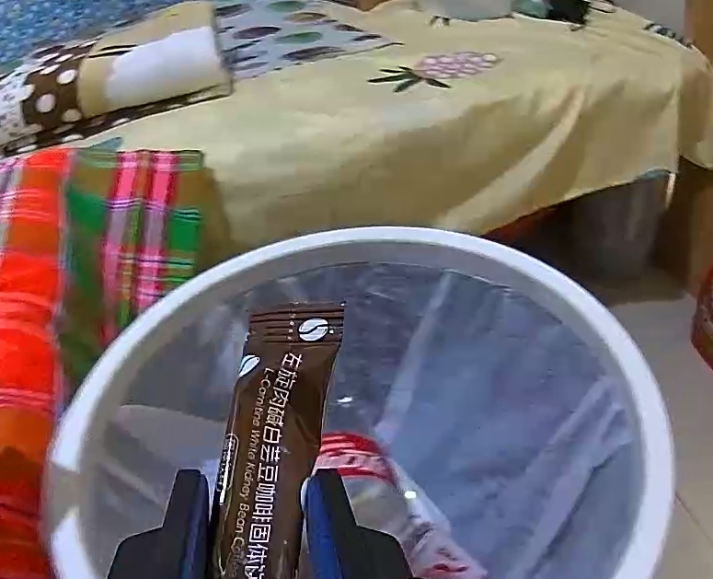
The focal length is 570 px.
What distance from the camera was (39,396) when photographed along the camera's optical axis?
23.8 cm

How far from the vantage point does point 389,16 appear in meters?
1.00

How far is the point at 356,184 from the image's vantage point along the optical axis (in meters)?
0.61

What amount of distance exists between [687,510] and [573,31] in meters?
0.73

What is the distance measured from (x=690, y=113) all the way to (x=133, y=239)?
2.557 feet

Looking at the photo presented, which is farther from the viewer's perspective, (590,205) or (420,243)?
(590,205)

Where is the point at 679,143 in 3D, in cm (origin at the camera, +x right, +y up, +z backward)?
(48.2, 22.1, -72.1)

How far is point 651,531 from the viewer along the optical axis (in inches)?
6.12

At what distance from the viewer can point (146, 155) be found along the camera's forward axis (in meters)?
0.53

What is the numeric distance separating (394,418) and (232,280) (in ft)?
0.45

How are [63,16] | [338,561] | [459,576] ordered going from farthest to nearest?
[63,16]
[459,576]
[338,561]

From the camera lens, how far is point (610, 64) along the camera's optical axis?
0.69 m

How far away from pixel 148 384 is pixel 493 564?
0.21 m

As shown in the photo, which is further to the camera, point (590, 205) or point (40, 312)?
point (590, 205)

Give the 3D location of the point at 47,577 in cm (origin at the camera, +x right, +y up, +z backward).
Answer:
(-11.1, -10.6, -16.7)

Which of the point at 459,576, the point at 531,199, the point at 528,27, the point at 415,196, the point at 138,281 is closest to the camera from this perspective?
the point at 459,576

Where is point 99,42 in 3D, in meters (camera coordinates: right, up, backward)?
(-0.366, 0.385, -0.737)

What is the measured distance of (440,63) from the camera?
73.6cm

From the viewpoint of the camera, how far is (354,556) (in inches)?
3.42

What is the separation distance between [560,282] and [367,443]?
0.12 m

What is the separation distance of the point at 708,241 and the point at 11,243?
1.02m

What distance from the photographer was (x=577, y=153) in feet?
2.30
